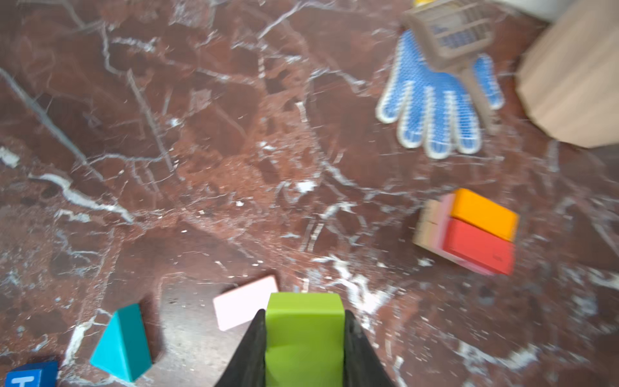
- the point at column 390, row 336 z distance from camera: 22.9 cm
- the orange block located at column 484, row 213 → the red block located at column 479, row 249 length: 3.5 cm
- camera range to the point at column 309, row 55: 29.4 cm
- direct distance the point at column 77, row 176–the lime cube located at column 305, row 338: 30.8 cm
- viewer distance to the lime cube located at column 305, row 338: 8.1 cm
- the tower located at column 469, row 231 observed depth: 21.1 cm
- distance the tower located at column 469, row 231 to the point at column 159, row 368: 32.6 cm
